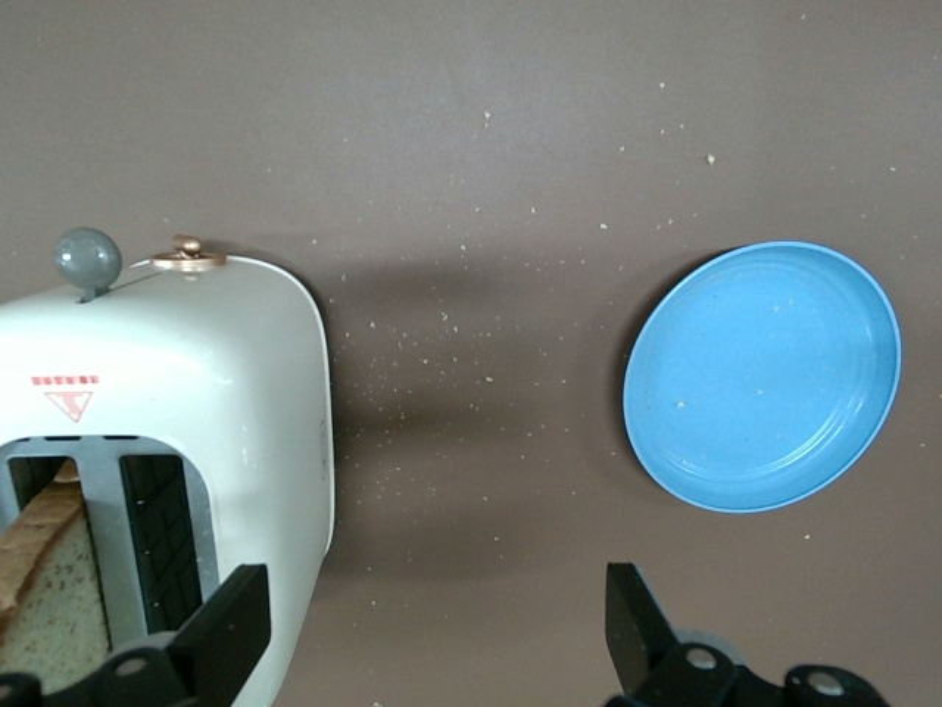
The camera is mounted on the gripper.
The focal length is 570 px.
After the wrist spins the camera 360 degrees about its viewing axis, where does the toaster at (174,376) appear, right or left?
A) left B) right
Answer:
A) left
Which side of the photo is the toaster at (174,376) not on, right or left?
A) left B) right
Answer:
B) right
